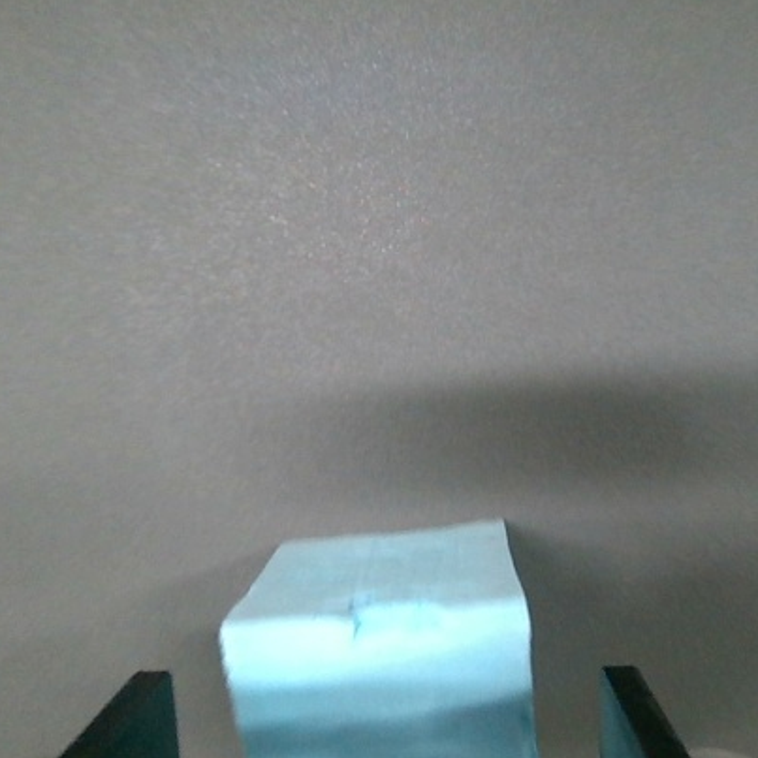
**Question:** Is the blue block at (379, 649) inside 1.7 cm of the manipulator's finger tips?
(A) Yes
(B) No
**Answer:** (B)

